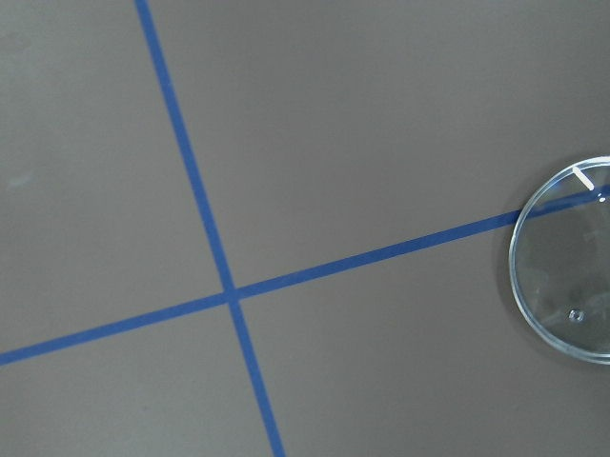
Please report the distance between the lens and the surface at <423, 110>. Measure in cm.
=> Around 36.8 cm
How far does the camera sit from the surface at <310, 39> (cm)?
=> Around 36.5 cm
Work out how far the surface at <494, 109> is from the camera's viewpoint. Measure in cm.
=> Around 36.7 cm
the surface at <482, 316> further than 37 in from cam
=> No
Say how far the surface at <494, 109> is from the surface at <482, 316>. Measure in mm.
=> Around 174 mm
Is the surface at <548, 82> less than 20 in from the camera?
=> Yes
